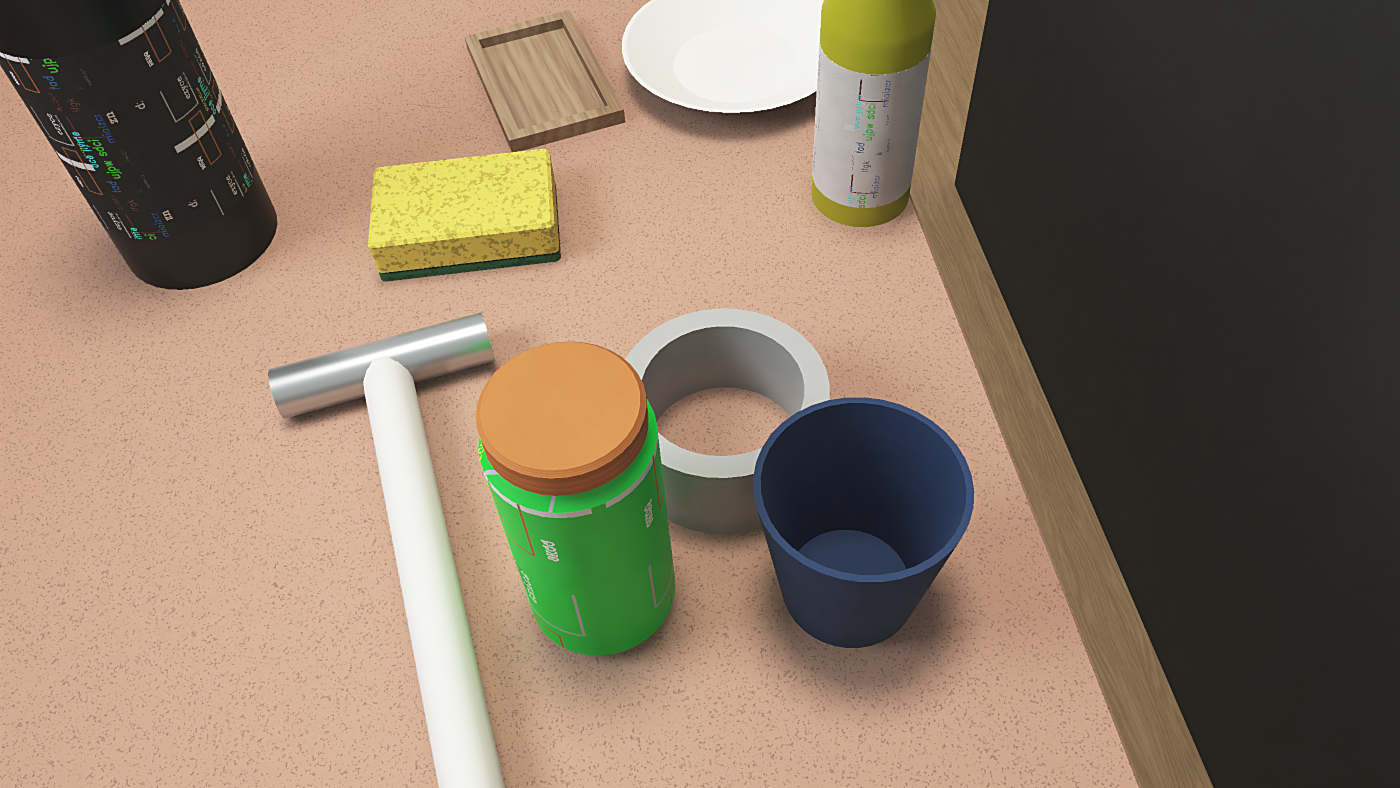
In camera coordinates, the tray at (543,81) has a depth of 732 mm.
The estimated depth of the sponge at (464,215) from the camera is 618 mm.
The plate at (725,52) lies at roughly 742 mm from the camera.
Between the plate at (725,52) and the tray at (543,81), the distance is 123 mm.
The surface at (1365,53) is at a depth of 758 mm.
From the lens, the surface at (186,671) is about 489 mm away.
The scene depth at the surface at (482,773) is 433 mm.
